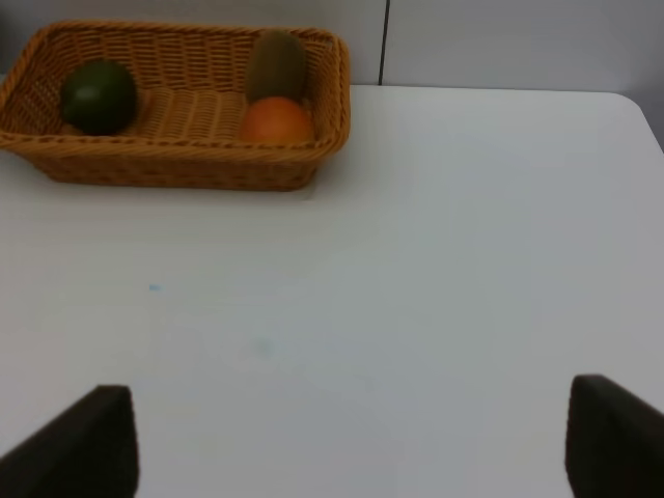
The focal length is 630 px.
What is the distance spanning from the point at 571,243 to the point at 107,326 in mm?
378

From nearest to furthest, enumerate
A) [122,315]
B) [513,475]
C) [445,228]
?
[513,475] < [122,315] < [445,228]

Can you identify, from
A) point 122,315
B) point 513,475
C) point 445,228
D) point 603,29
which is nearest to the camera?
point 513,475

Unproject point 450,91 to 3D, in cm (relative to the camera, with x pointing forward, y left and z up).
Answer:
(69.7, -12.8, 17.5)

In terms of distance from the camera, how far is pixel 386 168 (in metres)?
0.599

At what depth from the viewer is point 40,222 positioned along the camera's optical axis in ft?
1.724

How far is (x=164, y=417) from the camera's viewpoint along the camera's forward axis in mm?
409

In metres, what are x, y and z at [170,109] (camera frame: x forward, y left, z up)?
(0.642, 0.165, 0.143)

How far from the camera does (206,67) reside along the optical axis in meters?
0.653

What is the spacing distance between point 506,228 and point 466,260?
0.057m

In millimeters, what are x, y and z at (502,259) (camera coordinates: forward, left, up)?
(523, -139, -8)

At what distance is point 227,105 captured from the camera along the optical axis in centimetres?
65.1

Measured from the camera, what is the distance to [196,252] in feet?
1.678

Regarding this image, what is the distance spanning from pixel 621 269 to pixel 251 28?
41.0 cm

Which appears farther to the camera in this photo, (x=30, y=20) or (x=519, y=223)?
(x=30, y=20)

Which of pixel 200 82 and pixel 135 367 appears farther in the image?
pixel 200 82

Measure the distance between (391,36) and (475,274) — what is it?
29.6 centimetres

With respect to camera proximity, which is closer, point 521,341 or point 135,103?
point 521,341

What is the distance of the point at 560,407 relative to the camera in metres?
0.428

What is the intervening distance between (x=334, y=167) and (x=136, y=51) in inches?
9.38

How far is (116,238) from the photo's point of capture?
51.8cm

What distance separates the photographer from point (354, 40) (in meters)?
0.673

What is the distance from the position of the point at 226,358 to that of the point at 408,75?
0.404 m
